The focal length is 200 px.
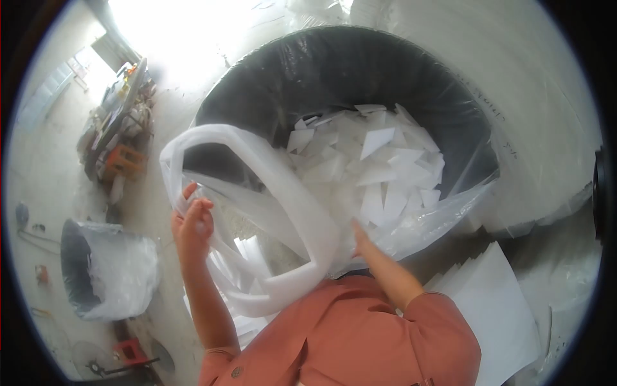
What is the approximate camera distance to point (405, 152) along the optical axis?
0.781 m

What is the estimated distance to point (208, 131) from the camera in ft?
1.467

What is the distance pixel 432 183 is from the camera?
76.0 centimetres

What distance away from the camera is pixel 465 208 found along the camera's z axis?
1.612 ft

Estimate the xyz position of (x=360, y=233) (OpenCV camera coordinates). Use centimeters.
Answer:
(16.8, 12.2, 58.8)

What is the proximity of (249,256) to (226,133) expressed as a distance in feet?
2.844

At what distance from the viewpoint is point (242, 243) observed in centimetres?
123.2

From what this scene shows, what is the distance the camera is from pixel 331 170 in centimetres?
94.9

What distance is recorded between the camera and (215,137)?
45.2cm

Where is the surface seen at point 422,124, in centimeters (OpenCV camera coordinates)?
(55.7, -33.3, 78.3)

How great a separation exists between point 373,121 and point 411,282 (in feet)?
2.554

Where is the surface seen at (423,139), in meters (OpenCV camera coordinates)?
(0.545, -0.252, 0.774)

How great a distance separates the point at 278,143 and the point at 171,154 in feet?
2.553

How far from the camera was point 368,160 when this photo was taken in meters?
0.844

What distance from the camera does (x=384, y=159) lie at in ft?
2.663
